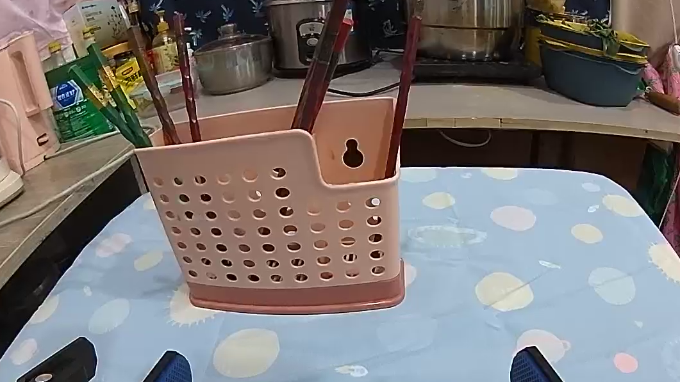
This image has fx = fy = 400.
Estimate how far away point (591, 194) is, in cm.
40.7
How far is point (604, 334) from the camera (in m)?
0.246
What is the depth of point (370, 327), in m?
0.285
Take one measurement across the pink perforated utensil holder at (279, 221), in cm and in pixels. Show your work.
Physical span ≈ 15.8 cm
Edge pixels: (263, 109), (276, 313)
Apparent span = √((276 - 263)² + (313 - 109)²) = 204 px
